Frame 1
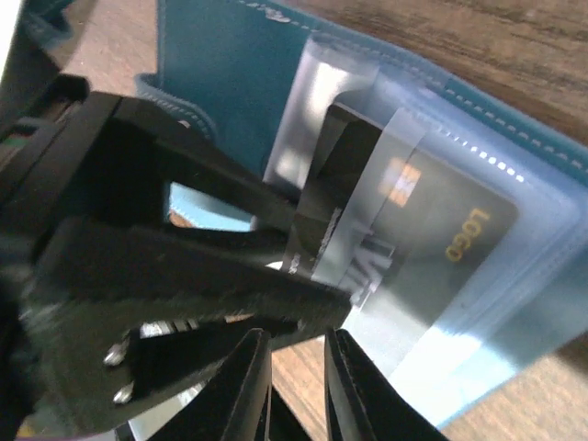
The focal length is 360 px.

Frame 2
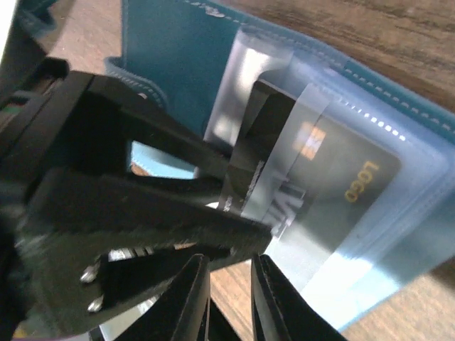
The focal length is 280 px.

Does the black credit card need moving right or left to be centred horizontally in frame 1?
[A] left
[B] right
[A]
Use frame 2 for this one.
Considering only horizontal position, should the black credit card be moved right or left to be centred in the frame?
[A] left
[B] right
[A]
